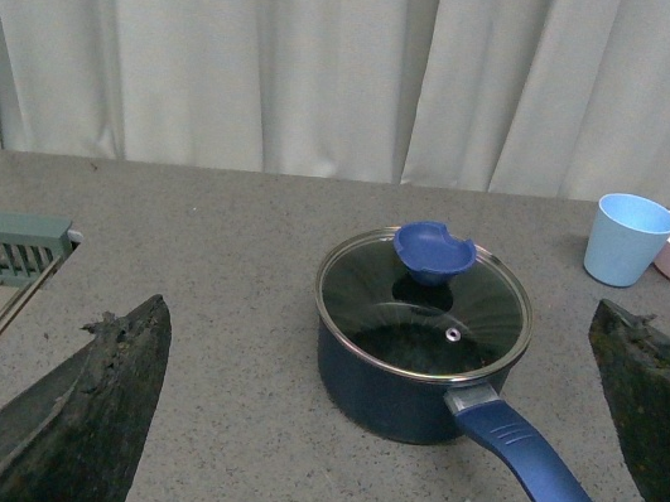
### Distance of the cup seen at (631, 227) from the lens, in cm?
Estimated at 51.4 cm.

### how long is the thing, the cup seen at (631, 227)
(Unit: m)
Maybe 0.105 m.

